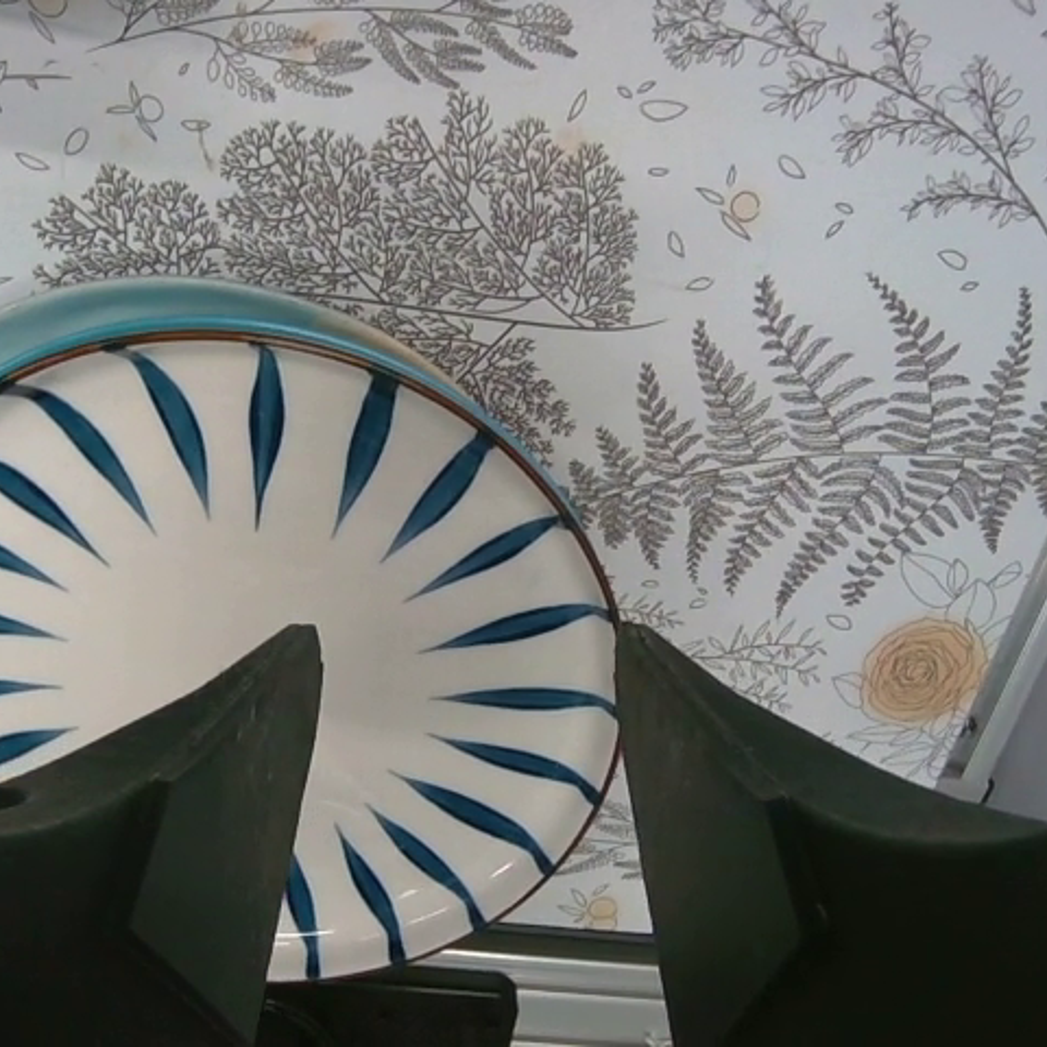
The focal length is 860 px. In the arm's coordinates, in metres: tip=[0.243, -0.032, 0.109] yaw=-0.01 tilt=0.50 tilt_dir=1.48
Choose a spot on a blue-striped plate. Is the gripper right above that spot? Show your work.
Blue-striped plate: at (147, 502)
Spot straight below the gripper: (457, 506)
Error right in the picture ≈ -0.077 m
Error up in the picture ≈ 0.001 m
Picture right, in the arm's axes = (cos(yaw), sin(yaw)) = (cos(-0.01), sin(-0.01)) = (1.000, -0.010)
Picture up, in the arm's axes = (-sin(yaw), cos(yaw)) = (0.010, 1.000)
Move = error right · picture right + error up · picture up = -0.077 · (1.000, -0.010) + 0.001 · (0.010, 1.000) = (-0.077, 0.002) m
New position = tip + move = (0.243, -0.032) + (-0.077, 0.002) = (0.166, -0.030) m
Length of the move = √((-0.077)² + 0.002²) = 0.077 m
Lined up (within 0.02 m)? 0.077 ≥ 0.02, so no
